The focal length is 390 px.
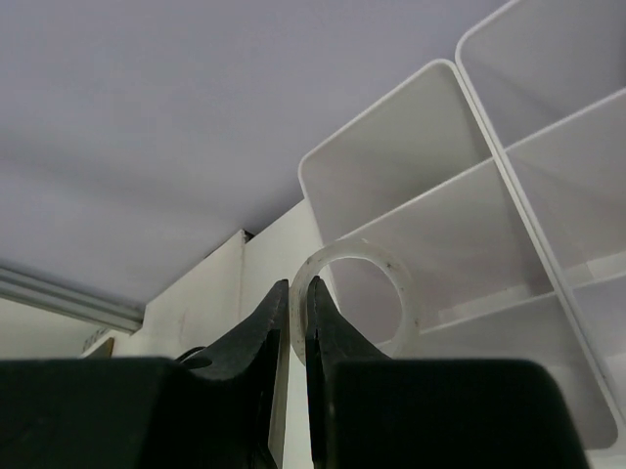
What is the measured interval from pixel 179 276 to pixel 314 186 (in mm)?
427

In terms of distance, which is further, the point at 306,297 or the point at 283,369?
the point at 306,297

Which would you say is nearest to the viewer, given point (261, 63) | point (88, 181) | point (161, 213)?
point (261, 63)

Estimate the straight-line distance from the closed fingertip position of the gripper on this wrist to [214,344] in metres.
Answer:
0.064

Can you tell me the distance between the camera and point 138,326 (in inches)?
22.37

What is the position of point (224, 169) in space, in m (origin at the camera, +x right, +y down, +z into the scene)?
(-0.106, -0.080, 0.455)

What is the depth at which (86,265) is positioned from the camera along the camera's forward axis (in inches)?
20.91

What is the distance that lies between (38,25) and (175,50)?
0.112 metres

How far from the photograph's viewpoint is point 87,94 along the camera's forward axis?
1.230 ft

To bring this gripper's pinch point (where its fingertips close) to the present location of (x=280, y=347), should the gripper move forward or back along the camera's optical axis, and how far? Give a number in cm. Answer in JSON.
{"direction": "back", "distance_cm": 6.4}

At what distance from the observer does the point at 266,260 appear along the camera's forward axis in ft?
1.486

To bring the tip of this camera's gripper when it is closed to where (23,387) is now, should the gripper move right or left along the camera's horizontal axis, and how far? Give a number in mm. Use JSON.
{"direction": "left", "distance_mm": 20}

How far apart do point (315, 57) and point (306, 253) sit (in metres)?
0.189

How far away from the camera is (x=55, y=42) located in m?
0.337

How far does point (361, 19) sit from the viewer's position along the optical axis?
0.329 m

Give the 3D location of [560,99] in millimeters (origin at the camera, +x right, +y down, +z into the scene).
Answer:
(110, -62, 171)

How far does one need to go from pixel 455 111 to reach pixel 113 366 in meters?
0.181

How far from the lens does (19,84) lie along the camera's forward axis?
1.192 feet

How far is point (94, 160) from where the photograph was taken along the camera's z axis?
0.432 metres

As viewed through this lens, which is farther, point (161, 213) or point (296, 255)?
point (161, 213)

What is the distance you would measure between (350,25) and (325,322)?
0.314m

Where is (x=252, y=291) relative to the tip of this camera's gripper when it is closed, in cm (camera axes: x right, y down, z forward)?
(-6.6, 4.3, 29.6)

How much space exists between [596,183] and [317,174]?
12.7 centimetres

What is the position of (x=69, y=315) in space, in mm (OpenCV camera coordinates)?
(-331, 105, 517)

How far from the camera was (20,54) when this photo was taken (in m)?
0.343

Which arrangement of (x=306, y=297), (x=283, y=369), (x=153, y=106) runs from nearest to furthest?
(x=283, y=369), (x=306, y=297), (x=153, y=106)
